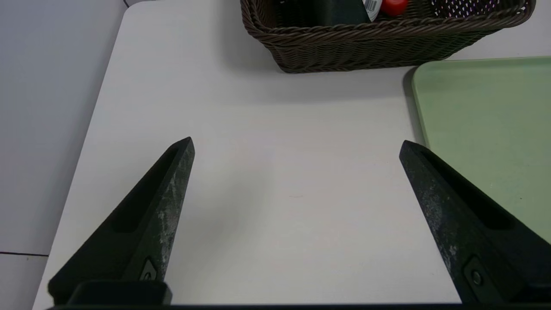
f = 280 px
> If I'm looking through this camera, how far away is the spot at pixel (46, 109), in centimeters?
Roughly 31.8cm.
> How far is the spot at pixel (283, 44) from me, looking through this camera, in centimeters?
Depth: 28.5cm.
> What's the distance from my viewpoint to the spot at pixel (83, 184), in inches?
It's roughly 13.2in from the lens.
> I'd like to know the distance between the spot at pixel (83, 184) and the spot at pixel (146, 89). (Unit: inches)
approx 5.9in
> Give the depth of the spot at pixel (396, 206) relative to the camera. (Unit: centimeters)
That's 29.8cm.
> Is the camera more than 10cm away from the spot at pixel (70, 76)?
yes
